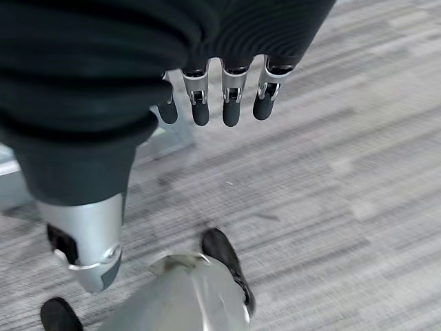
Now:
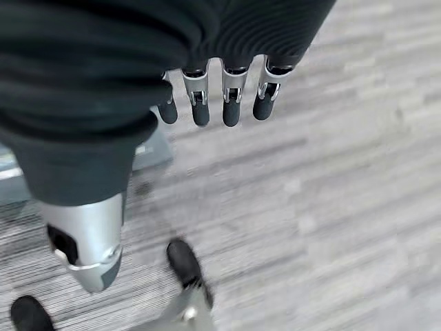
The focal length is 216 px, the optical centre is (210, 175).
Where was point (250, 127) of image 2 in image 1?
[283, 102]
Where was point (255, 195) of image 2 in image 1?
[296, 178]
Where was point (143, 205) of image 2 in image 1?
[168, 196]
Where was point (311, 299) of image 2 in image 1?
[378, 300]
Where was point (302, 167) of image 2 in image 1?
[351, 142]
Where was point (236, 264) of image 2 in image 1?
[279, 260]
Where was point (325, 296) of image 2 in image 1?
[395, 296]
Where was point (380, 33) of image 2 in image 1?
out of view
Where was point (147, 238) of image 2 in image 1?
[176, 232]
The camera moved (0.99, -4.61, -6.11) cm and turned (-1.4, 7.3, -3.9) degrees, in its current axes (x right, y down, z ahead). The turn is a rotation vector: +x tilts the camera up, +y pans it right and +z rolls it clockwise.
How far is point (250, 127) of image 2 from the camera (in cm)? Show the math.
In image 1: (283, 102)
Lens distortion: small
Corrected for the turn = (283, 102) rotated by (1.4, -7.3, 3.9) degrees = (259, 103)
Disparity in y = 103 − 127 = -24 px
Pixels from centre = 103 − 175 = -72 px
Depth = (focal length × move down − pixels from centre × move ahead) / disparity = (216 × (-4.61) − (-72) × (-6.11)) / (-24) = (-995.76 − 439.92) / (-24) = -1435.68 / (-24) = 59.8 cm
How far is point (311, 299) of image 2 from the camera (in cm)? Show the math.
In image 1: (378, 300)
Lens distortion: small
Corrected for the turn = (378, 300) rotated by (1.4, -7.3, 3.9) degrees = (328, 293)
Disparity in x = 328 − 311 = 17 px
Pixels from centre = 328 − 210 = 118 px
Depth = (focal length × move right − pixels from centre × move ahead) / disparity = (216 × 0.99 − 118 × (-6.11)) / 17 = (213.84 − (-720.98)) / 17 = 934.82 / 17 = 55.0 cm
